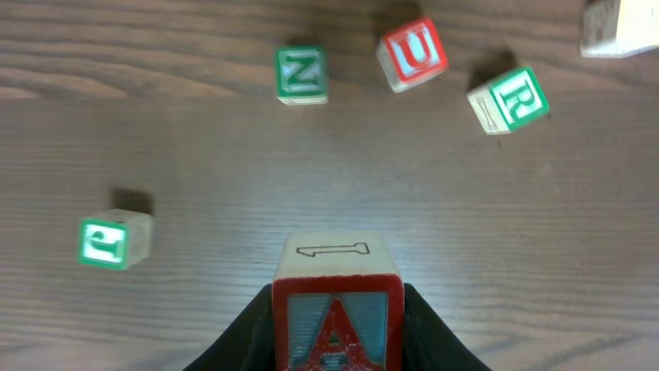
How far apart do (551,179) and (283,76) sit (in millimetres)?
195

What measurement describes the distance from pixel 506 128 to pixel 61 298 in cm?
33.1

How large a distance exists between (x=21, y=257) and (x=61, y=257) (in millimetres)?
29

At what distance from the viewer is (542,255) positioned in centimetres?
24.0

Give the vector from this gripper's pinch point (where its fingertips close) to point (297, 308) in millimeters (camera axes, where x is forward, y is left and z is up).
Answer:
(-20, 7, 6)

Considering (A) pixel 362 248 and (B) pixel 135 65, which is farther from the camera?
(B) pixel 135 65

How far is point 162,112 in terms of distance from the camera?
8.98 inches

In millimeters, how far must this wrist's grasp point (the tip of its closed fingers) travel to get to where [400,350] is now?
29

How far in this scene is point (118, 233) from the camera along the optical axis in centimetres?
20.8

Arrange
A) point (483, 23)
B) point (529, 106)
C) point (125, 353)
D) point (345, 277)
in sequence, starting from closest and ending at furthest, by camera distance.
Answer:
point (345, 277) < point (529, 106) < point (483, 23) < point (125, 353)

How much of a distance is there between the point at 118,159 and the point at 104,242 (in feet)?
0.195

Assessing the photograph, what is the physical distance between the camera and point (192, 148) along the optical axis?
0.758 ft

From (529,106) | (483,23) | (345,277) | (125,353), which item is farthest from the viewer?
(125,353)

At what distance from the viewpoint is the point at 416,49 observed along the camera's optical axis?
19.3 centimetres

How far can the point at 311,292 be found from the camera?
0.244ft

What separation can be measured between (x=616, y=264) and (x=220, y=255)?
0.287m

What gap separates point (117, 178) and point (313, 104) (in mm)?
147

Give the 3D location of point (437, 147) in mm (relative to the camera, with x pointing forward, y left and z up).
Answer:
(230, -72, 26)

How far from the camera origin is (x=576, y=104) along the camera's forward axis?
0.742ft

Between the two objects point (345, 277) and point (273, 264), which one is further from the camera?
point (273, 264)

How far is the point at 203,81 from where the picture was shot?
22.5 cm

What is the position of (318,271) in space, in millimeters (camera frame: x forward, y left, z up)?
(77, 3, -20)

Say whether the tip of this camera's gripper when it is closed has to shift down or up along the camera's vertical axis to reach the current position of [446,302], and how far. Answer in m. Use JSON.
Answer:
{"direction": "down", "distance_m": 0.052}

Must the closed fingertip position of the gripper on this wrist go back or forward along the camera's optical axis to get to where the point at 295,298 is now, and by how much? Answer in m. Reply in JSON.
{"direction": "back", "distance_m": 0.020}

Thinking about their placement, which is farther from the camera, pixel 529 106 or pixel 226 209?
pixel 226 209

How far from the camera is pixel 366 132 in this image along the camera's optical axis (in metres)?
0.229

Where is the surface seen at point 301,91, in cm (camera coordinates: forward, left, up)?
(19.7, 1.8, 5.6)
